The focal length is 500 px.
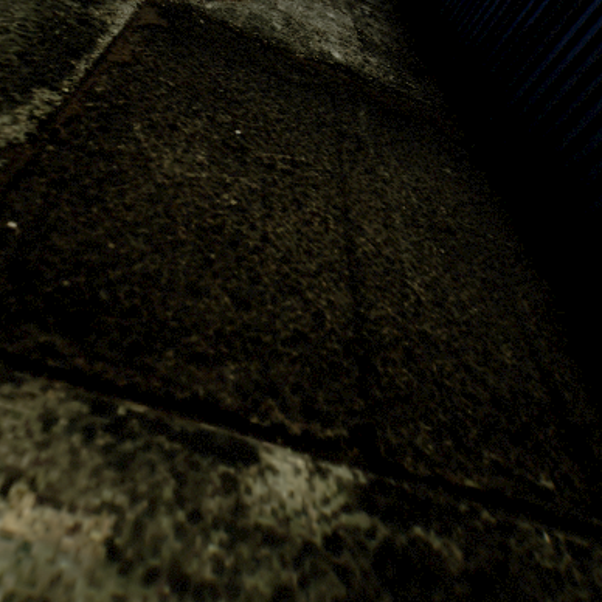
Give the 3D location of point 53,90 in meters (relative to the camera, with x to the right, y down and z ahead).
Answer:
(-1.71, -1.45, 3.08)

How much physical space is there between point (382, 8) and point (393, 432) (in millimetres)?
8824

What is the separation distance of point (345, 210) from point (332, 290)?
92 centimetres

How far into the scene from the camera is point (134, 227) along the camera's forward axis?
2684mm

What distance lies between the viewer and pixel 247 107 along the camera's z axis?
4150 millimetres

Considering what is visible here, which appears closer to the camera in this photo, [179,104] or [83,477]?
[83,477]

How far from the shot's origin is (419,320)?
3379 mm

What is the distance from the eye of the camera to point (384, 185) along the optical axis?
4.35 meters

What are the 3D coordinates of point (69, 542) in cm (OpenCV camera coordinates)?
(-78, 79, 172)

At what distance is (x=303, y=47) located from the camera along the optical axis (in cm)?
575

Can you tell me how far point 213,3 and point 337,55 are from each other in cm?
170

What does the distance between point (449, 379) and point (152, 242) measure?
1.90 m

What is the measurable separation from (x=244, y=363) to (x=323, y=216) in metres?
1.52

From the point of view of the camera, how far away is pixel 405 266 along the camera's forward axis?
3.71 metres

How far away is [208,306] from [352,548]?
1.23 meters

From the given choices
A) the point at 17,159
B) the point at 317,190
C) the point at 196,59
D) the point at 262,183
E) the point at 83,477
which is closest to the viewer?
the point at 83,477

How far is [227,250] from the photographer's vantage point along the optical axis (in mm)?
2929

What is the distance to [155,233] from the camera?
2.74 meters

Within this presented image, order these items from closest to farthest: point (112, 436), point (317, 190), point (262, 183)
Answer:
1. point (112, 436)
2. point (262, 183)
3. point (317, 190)

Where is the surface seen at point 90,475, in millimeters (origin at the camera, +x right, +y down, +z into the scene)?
(-779, 631, 1863)

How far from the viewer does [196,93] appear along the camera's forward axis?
12.8ft

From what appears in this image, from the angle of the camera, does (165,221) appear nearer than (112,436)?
No

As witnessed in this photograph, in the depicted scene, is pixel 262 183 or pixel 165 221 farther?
pixel 262 183
